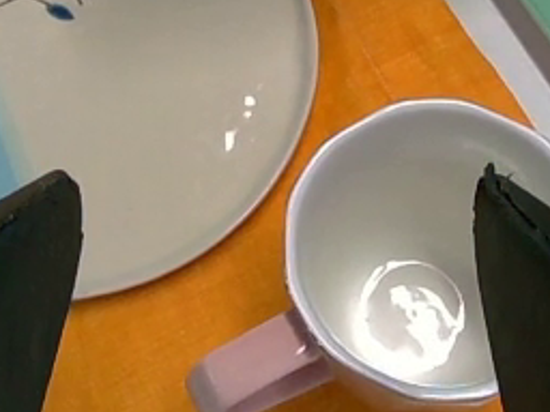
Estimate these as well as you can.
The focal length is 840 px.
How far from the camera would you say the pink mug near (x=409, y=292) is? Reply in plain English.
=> About 315 millimetres from the camera.
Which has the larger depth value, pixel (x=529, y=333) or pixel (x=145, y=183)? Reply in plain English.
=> Pixel (x=145, y=183) is more distant.
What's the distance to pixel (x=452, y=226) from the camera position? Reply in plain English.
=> Roughly 290 millimetres from the viewpoint.
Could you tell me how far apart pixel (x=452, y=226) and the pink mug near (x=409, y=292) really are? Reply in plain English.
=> approx 37 millimetres
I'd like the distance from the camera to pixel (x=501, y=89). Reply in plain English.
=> Around 349 millimetres.
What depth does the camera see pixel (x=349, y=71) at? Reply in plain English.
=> Looks like 355 millimetres.
